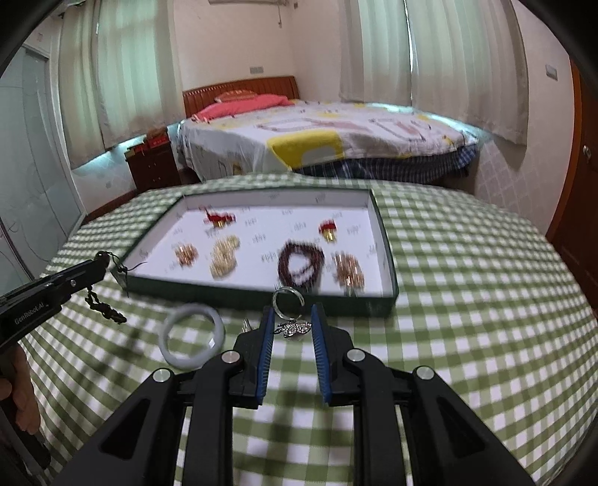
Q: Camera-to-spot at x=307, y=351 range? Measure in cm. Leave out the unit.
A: 17.8
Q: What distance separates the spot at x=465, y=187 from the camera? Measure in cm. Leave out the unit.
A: 122.2
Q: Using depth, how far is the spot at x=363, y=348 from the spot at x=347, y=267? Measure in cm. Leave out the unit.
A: 8.6
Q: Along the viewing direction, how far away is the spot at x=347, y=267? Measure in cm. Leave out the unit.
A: 22.9
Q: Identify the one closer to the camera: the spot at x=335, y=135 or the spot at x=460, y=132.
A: spot at x=335, y=135
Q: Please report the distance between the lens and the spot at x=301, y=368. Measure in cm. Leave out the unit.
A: 16.7
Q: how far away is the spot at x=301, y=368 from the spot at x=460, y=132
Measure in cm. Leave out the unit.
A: 153.0
